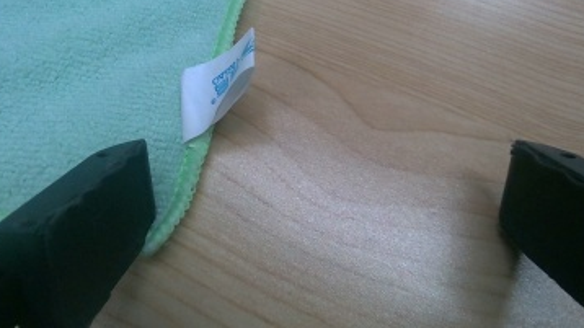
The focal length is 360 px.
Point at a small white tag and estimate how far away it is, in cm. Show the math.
Location: (217, 79)
Endpoints: (204, 63), (230, 105)
Span in the image = sqrt((230 - 204)**2 + (105 - 63)**2) = 49 px
Actual span ~ 1.4 cm
Distance from the camera = focal length * actual span / span in the image = 360 * 1.4 / 49 = 10.3 cm
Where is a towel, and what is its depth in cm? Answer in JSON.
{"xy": [87, 13], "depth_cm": 11.4}
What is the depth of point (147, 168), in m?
0.08
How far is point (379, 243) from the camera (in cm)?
9.3
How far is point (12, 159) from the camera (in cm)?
10.3
